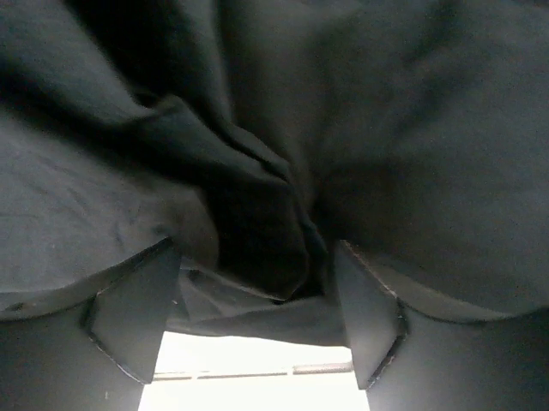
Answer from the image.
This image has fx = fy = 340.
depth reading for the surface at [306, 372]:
28.3 cm
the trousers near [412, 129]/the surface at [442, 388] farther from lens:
The trousers near [412, 129]
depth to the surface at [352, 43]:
12.0 cm
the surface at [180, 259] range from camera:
15.4 cm
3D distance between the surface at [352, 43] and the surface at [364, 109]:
2.6 cm
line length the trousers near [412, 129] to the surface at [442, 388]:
10.4 cm
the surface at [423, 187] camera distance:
14.7 cm
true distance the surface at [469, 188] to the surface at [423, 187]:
1.8 cm
